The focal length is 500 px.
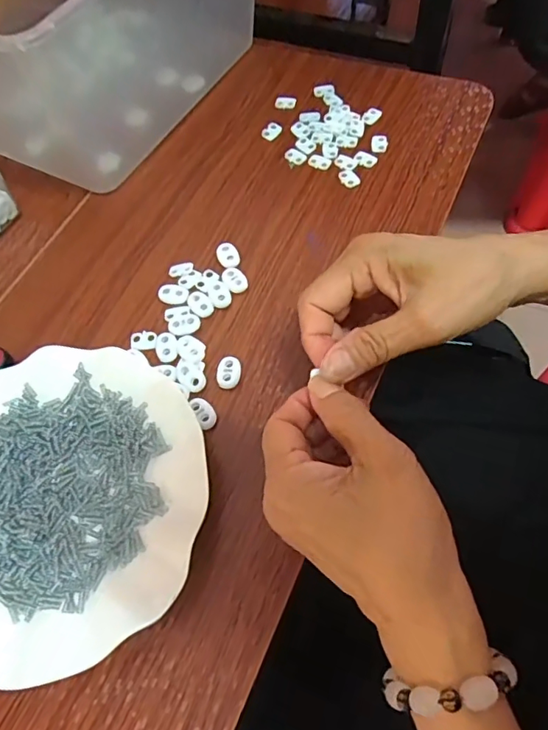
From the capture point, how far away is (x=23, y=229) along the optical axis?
0.43 m

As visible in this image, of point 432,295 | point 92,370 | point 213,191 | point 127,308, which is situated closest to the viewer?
point 432,295

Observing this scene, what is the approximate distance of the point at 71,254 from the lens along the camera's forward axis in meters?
0.41

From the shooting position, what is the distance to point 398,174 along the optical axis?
0.41 metres

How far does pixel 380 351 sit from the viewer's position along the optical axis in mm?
258

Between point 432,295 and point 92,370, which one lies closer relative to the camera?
point 432,295

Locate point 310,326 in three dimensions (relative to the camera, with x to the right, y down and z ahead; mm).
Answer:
(20, -21, 275)

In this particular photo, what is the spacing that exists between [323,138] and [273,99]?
7.2cm

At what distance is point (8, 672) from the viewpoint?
249 millimetres

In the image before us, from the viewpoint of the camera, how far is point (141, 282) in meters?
0.39

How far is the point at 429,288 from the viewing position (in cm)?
24.9

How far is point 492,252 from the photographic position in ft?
0.84

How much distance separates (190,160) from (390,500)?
13.47 inches

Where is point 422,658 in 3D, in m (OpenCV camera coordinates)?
(0.059, 0.117, 0.201)

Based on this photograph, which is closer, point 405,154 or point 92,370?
point 92,370

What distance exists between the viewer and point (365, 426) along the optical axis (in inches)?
9.20

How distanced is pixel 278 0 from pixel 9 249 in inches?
53.61

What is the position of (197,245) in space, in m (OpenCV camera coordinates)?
(-0.060, -0.093, 0.393)

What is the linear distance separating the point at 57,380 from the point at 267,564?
178 mm

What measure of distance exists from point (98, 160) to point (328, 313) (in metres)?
0.28

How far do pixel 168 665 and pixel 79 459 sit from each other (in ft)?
0.41

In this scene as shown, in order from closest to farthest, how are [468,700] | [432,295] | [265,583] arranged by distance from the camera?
1. [468,700]
2. [432,295]
3. [265,583]
